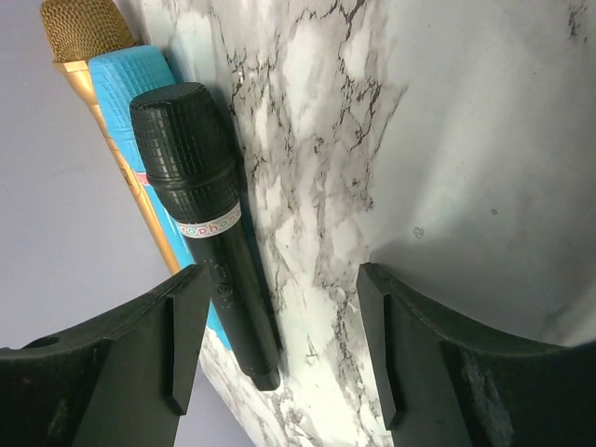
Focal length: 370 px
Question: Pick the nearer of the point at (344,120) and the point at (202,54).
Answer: The point at (344,120)

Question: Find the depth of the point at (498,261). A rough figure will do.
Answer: 105 mm

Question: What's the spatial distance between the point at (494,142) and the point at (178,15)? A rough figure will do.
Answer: 162 mm

